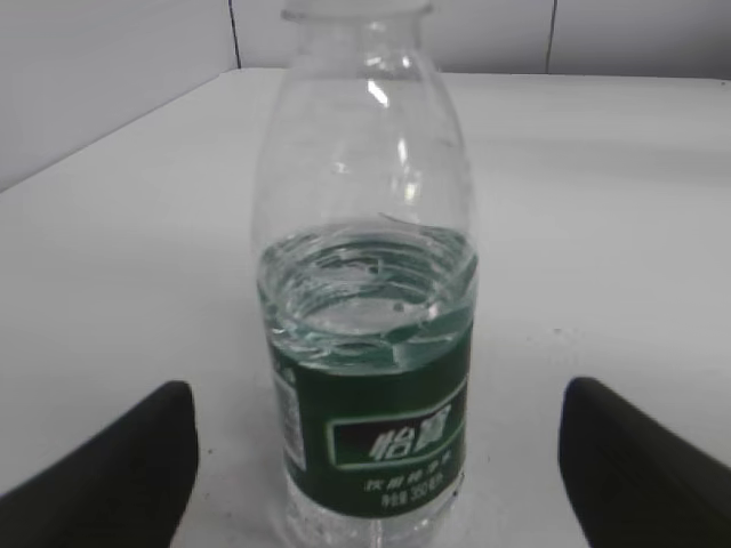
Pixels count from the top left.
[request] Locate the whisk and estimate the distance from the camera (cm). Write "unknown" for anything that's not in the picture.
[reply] unknown
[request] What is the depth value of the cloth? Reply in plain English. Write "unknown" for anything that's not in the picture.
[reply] unknown
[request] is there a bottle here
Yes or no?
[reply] yes
